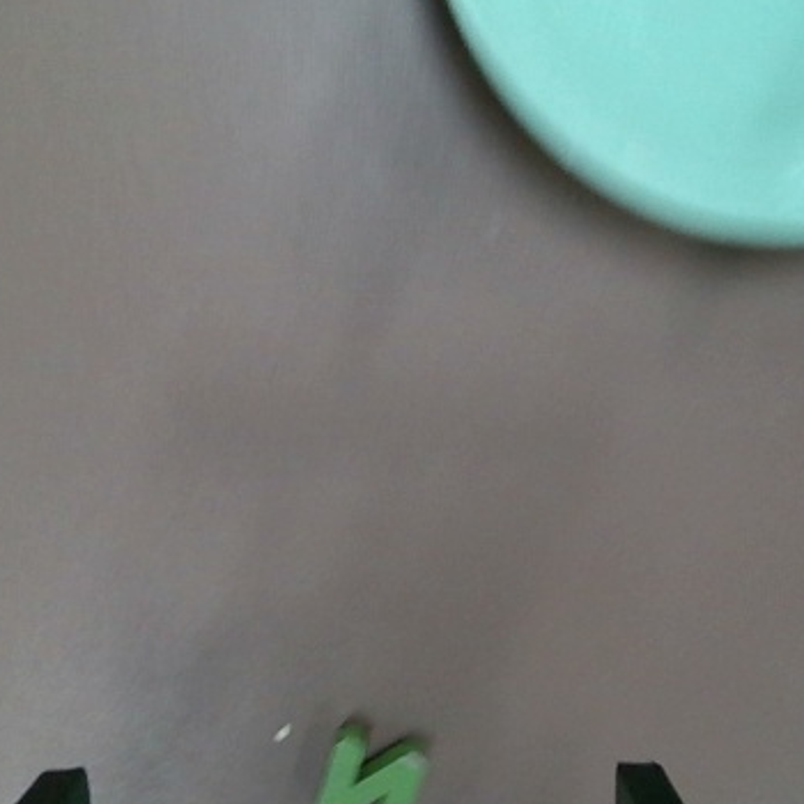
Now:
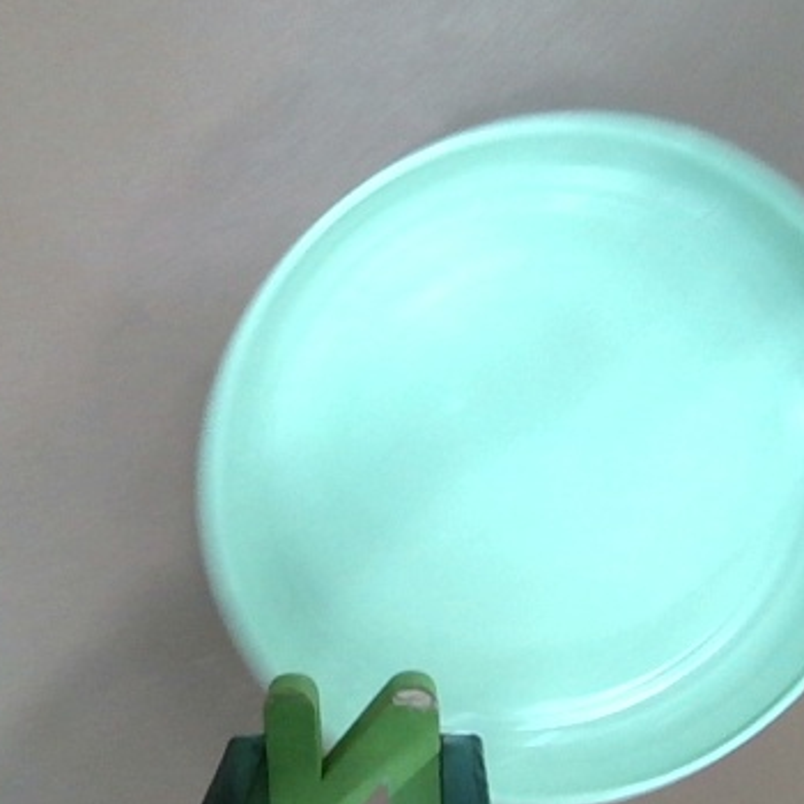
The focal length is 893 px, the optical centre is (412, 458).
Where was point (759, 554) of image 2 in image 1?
out of view
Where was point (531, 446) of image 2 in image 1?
out of view
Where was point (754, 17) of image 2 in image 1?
out of view
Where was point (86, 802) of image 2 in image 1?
[423, 422]
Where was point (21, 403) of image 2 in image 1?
[215, 1]
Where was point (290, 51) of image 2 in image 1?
out of view
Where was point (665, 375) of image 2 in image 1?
out of view
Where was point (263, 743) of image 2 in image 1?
on the gripper
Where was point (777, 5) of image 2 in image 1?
out of view
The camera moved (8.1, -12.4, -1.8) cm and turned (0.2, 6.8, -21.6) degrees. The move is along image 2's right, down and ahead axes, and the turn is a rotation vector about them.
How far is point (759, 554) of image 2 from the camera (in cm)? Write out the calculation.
Same point in image 1: out of view, so can't triangulate
Depth ≈ 27.6 cm
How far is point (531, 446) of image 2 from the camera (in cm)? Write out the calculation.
Same point in image 1: out of view, so can't triangulate
Depth ≈ 26.6 cm
